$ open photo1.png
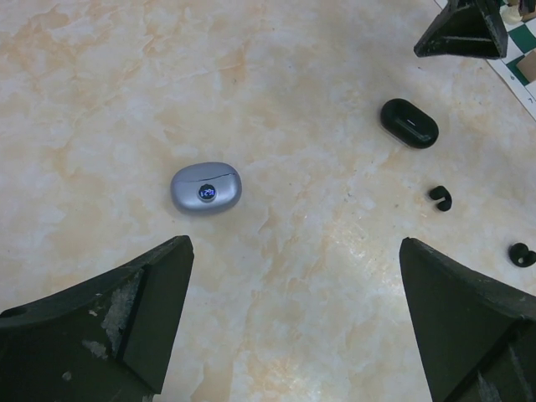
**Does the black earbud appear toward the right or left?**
right

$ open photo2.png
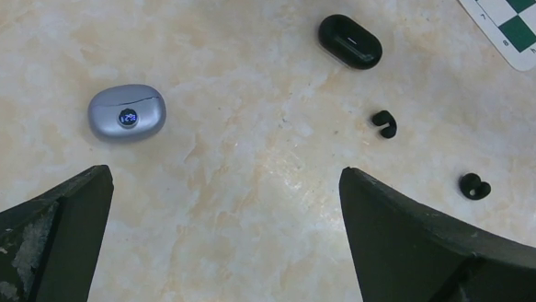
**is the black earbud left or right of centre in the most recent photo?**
right

